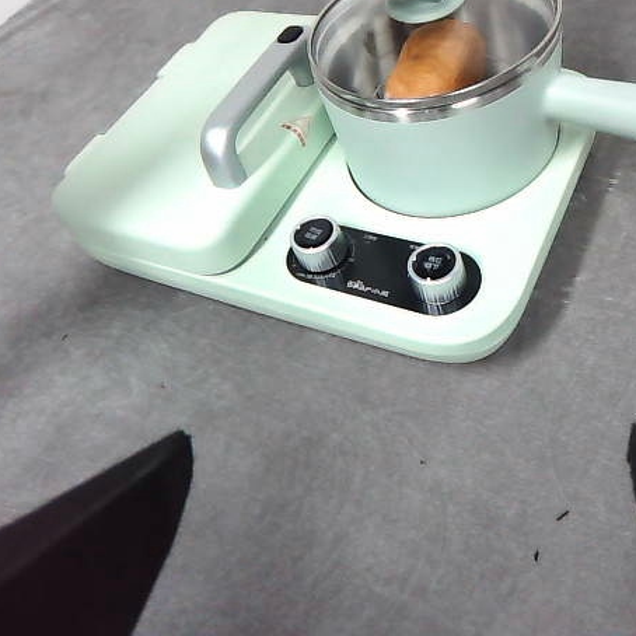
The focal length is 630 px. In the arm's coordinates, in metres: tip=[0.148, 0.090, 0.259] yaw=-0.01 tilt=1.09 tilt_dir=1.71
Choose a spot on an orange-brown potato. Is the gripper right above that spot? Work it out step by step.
Orange-brown potato: pixel (434, 60)
Going straight down, the gripper lands: below the picture
Error right in the picture ~ -0.009 m
Error up in the picture ~ 0.293 m
Picture right, in the arm's axes = (cos(yaw), sin(yaw)) = (cos(-0.01), sin(-0.01)) = (1.000, -0.010)
Picture up, in the arm's axes = (-sin(yaw), cos(yaw)) = (0.010, 1.000)
Move = error right * picture right + error up * picture up = -0.009 * (1.000, -0.010) + 0.293 * (0.010, 1.000) = (-0.006, 0.293) m
New position = tip + move = (0.148, 0.090) + (-0.006, 0.293) = (0.142, 0.383) m
Distance to move = sqrt((-0.006)**2 + 0.293**2) = 0.293 m
Lined up (within 0.02 m)? 0.293 >= 0.02, so no
